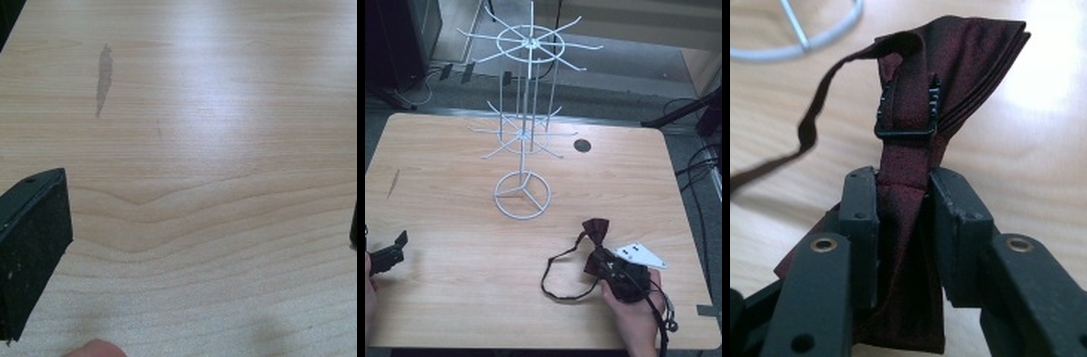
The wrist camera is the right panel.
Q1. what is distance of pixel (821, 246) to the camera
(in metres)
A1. 0.070 m

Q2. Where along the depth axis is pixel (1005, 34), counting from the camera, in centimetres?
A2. 10.8 cm

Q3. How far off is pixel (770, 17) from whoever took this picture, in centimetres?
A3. 25.6 cm

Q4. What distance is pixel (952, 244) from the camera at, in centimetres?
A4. 7.7 cm

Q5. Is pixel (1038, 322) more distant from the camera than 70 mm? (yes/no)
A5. No

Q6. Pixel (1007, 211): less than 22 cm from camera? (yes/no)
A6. Yes

